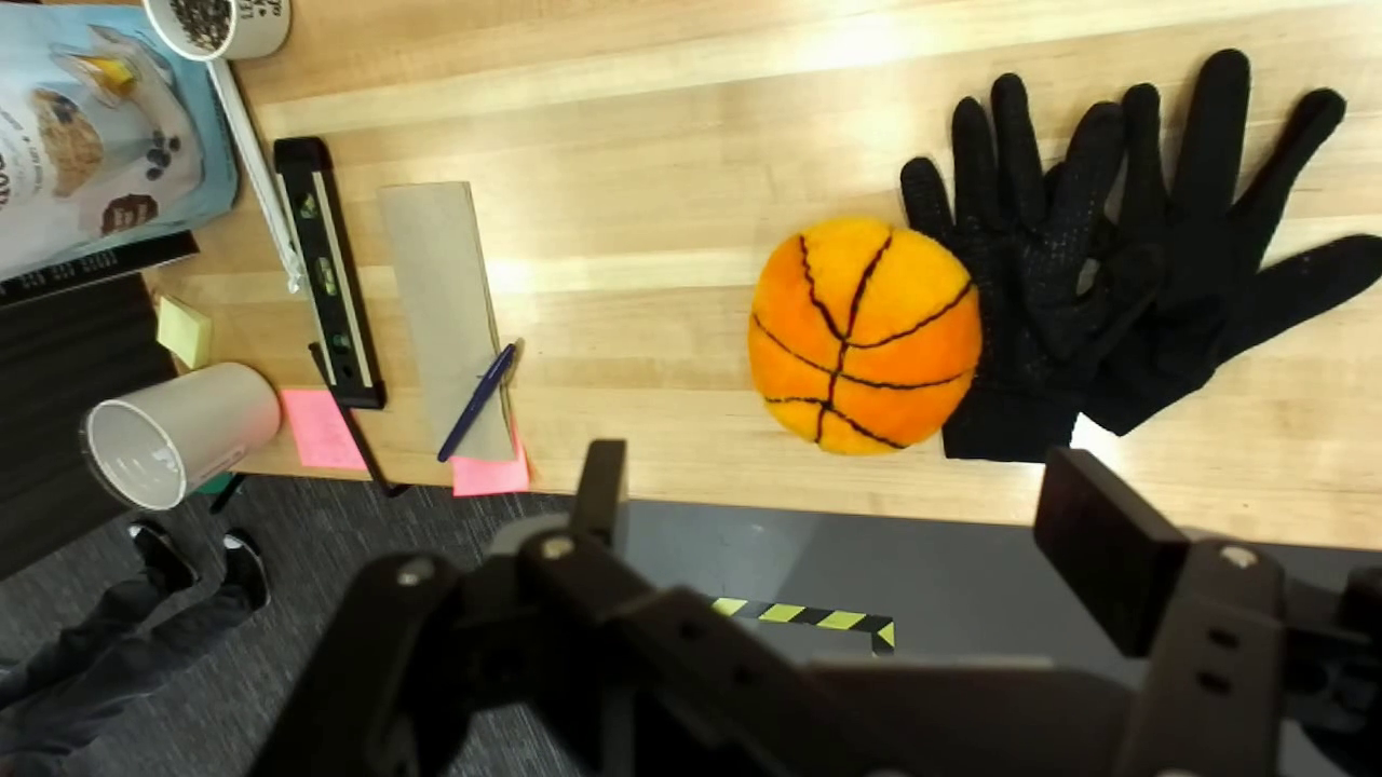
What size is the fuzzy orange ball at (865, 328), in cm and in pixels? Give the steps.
Real span ≈ 12.6 cm
Edges: (830, 450), (895, 228)
Apparent span = √((895 - 830)² + (450 - 228)²) = 231 px
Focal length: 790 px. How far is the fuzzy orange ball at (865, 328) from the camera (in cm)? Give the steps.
Depth = focal length × real span / apparent span = 790 × 12.6 / 231 = 43.1 cm
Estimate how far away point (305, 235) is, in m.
0.61
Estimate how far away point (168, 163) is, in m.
0.56
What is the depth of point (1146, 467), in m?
0.49
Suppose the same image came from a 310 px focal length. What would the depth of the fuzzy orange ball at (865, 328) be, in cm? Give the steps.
Depth = focal length × real span / apparent span = 310 × 12.6 / 231 = 16.9 cm
